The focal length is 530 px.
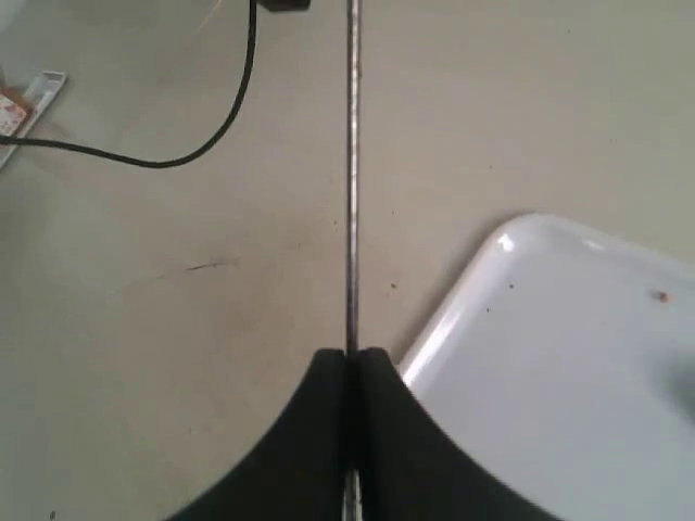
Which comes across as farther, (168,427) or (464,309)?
(168,427)

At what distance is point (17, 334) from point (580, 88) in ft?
2.09

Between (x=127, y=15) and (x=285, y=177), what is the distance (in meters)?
0.72

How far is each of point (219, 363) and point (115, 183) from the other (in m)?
0.37

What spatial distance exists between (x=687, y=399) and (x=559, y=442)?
0.06m

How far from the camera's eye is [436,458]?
0.246 ft

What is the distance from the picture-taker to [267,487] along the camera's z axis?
2.67 inches

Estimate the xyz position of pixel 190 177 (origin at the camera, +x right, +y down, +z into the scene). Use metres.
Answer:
(-0.169, -0.068, 0.585)

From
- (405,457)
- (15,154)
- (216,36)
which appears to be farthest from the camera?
(15,154)

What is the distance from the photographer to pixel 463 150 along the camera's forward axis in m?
0.38

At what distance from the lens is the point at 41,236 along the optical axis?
73.3cm

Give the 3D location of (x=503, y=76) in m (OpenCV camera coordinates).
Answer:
(0.116, -0.120, 0.396)

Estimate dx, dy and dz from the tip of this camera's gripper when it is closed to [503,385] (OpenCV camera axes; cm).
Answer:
(8.2, 4.3, 16.4)

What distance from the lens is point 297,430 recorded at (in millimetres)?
83

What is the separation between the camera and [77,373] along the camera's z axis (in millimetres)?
520

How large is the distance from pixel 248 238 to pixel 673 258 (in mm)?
326

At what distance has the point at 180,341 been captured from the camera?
45.8cm

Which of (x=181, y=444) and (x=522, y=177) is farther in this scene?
(x=181, y=444)

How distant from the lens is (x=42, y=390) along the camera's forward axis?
21.27 inches

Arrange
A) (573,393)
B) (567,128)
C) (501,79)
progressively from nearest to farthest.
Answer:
1. (573,393)
2. (567,128)
3. (501,79)

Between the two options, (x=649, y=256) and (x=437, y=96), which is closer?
(x=649, y=256)

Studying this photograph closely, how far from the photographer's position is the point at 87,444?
459 millimetres

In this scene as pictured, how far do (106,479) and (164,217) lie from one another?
26.0cm

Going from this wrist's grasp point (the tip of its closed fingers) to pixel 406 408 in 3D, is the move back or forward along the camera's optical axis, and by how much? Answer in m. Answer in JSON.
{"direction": "back", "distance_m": 0.031}

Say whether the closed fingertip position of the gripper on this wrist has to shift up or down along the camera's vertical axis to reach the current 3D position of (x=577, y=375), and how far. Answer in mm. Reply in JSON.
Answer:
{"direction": "down", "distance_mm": 33}

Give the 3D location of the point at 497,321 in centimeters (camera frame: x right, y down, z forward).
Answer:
(8.6, 4.6, 30.3)

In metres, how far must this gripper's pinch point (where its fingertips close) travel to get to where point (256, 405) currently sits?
0.28
